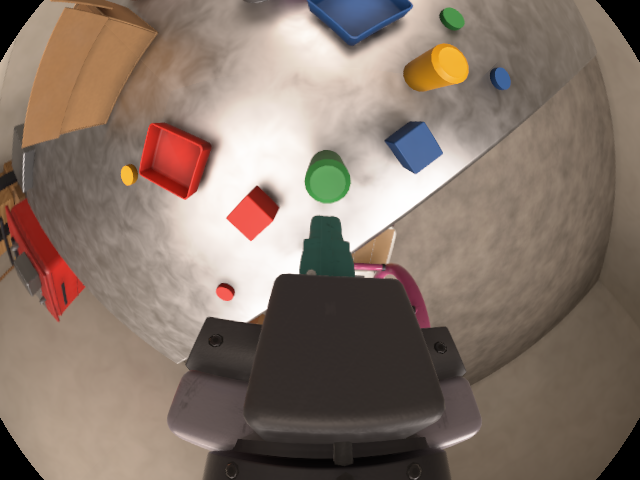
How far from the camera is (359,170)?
300 millimetres

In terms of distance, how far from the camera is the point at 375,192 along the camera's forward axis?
12.44 inches

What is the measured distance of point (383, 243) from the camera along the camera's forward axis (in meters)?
1.084

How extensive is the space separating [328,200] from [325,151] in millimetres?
85

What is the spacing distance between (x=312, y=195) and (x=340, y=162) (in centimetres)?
4.5

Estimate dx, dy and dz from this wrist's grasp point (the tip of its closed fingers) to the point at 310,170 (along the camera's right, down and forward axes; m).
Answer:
(-0.013, -0.058, 0.044)

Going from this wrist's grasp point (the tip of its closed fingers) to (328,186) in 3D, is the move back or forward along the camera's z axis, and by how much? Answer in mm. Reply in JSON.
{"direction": "forward", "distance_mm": 49}

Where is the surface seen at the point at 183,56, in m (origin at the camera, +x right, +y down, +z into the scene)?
(-0.206, -0.278, 0.204)

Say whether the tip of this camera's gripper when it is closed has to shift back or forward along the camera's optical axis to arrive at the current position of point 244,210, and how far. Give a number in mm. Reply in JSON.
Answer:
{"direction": "forward", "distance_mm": 111}

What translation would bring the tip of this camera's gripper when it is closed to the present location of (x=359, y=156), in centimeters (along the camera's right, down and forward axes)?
(5.1, -10.6, 12.2)

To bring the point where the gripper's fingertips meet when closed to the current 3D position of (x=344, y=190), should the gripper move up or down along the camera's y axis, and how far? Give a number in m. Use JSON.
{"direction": "up", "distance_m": 0.040}

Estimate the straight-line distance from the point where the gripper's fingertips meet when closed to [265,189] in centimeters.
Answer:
18.2

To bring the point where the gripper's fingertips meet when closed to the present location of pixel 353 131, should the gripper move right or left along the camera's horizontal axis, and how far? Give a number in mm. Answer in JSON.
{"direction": "right", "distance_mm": 42}

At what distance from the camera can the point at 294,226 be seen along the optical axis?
1.135ft

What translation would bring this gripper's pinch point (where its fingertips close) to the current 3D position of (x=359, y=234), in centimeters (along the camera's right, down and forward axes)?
(6.0, 0.2, 18.3)

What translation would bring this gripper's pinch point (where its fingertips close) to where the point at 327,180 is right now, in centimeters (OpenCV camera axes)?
(0.3, -4.8, 4.6)

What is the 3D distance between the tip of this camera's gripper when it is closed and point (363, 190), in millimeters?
170

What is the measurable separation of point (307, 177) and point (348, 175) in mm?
41

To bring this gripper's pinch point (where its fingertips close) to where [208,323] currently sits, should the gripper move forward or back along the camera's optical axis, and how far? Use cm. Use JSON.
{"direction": "back", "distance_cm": 10.9}

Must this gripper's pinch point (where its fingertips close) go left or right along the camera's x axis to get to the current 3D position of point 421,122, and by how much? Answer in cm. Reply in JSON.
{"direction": "right", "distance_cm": 11.8}
